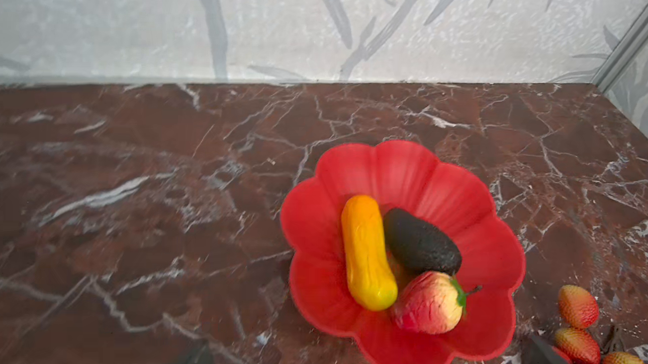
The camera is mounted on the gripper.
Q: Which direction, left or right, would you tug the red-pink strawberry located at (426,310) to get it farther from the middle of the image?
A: right
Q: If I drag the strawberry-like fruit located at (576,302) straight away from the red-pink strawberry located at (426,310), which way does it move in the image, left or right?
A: right
